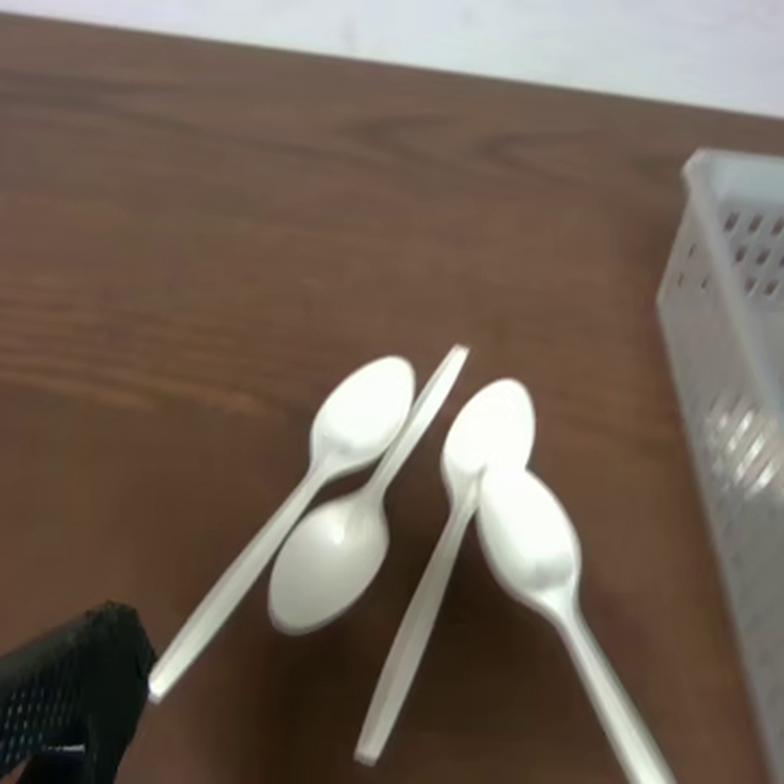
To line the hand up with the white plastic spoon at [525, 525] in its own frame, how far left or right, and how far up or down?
Right: 0.9 inches, down: 4.2 inches

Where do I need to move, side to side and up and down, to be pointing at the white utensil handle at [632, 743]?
Right: 2.3 inches, down: 6.1 inches

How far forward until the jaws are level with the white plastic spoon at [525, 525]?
6.7 inches

